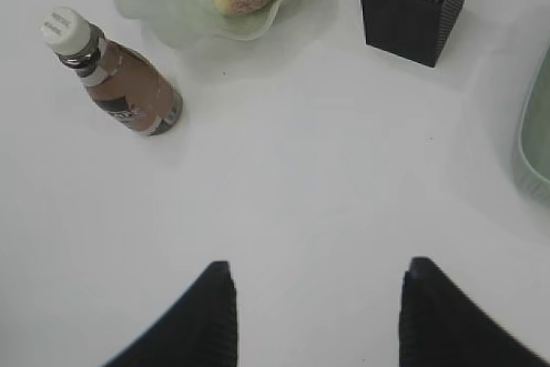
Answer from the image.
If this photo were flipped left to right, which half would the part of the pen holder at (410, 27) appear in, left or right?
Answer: Left
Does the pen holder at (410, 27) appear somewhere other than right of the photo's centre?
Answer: No
